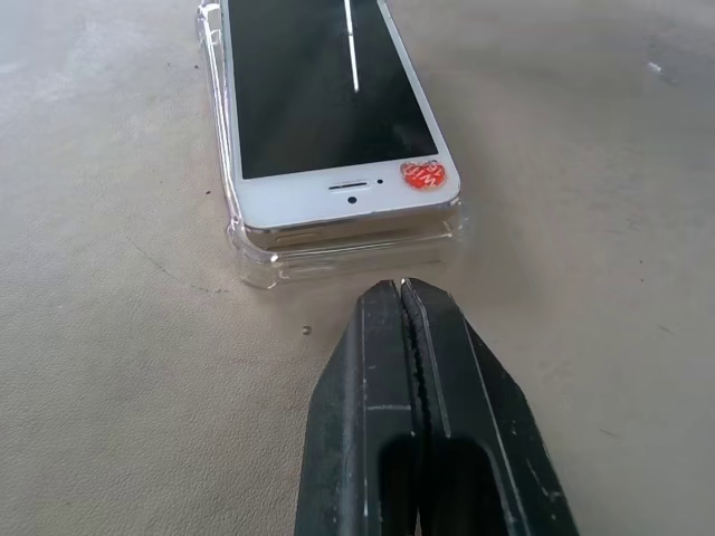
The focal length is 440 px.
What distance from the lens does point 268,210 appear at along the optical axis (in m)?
0.103

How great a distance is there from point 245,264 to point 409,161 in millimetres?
49

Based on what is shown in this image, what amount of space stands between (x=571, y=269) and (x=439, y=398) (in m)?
0.072

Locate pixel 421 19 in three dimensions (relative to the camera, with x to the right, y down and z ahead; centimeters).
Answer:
(2.7, -10.6, 18.3)

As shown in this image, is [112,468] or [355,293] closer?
[112,468]

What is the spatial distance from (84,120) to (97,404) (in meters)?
0.094

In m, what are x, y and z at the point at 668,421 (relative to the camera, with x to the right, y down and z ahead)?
(0.067, 0.033, 0.093)

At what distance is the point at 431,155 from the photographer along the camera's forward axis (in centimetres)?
11.3

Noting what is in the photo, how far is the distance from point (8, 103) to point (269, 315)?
11.6 cm

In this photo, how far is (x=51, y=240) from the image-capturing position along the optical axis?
11.1cm

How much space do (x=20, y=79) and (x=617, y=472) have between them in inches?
8.01

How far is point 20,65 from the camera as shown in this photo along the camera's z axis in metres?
0.149

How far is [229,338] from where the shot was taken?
9.9 centimetres

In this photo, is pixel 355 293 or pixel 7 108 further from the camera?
pixel 7 108

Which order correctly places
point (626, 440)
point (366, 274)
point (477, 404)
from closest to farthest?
point (477, 404) → point (626, 440) → point (366, 274)

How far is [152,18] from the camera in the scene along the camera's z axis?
6.77 inches

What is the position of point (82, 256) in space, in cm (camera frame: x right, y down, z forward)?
(-6.9, -0.3, 10.9)

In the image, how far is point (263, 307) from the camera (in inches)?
4.11

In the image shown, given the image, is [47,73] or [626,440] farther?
[47,73]

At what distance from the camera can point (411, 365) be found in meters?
0.068

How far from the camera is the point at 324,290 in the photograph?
10.9cm

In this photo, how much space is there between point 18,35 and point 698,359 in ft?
0.781

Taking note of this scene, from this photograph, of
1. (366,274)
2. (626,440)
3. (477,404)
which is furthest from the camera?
(366,274)
